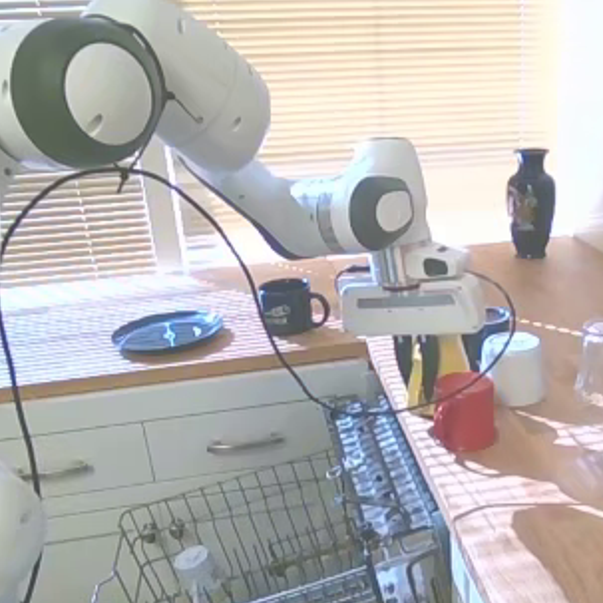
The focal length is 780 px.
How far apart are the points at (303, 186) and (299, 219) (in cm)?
4.3
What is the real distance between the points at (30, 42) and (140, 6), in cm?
12.8
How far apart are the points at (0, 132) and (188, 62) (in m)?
0.165
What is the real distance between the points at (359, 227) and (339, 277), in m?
0.195
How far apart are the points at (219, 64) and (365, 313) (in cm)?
43.5
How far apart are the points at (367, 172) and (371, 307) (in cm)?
20.5
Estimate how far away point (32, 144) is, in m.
0.553
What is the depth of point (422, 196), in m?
0.972
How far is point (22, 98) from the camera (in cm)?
52.5
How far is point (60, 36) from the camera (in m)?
0.520
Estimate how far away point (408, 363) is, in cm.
105.8
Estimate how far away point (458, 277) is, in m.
0.973
